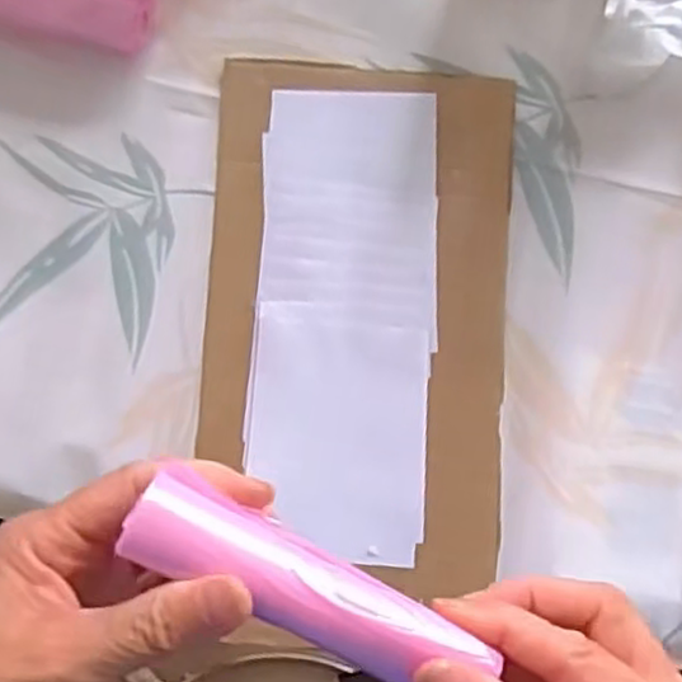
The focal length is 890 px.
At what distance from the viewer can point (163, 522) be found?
25.6 centimetres

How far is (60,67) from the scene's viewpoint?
1.435 ft

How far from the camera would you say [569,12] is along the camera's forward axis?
441 millimetres

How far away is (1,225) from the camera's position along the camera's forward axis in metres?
0.427

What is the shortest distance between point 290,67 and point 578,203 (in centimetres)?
15.3

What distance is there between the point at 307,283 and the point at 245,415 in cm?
6.8

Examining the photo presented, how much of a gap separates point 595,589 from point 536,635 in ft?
0.103

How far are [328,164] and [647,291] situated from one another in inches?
6.46

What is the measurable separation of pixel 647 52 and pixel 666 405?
0.172m

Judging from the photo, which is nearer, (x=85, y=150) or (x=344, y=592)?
(x=344, y=592)

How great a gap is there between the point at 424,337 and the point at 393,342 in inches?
0.59

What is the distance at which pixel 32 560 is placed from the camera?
0.271m

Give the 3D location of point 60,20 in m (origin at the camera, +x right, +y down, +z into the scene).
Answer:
(-0.130, -0.148, 0.427)

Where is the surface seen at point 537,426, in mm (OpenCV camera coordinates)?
(92, 40, 411)

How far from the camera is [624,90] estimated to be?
43.2cm

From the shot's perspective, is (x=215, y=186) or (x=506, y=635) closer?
(x=506, y=635)

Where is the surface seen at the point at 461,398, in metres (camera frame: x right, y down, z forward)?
(0.056, 0.027, 0.412)

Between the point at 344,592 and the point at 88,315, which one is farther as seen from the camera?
the point at 88,315

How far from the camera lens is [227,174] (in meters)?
0.431

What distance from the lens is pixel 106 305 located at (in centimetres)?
42.0

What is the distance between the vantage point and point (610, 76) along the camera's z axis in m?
0.430
